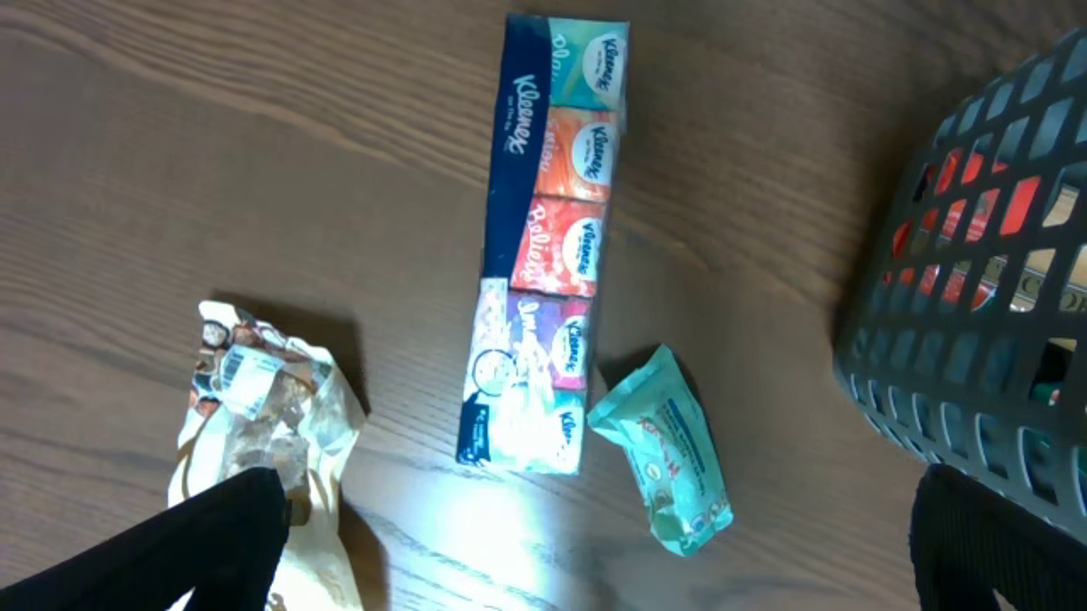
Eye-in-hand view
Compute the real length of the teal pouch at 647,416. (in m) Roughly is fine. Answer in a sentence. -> I make the teal pouch at 647,416 about 0.12 metres.
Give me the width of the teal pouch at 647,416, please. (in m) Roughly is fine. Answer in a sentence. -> It's about 0.05 metres across.
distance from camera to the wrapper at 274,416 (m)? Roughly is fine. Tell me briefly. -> Around 0.34 metres.
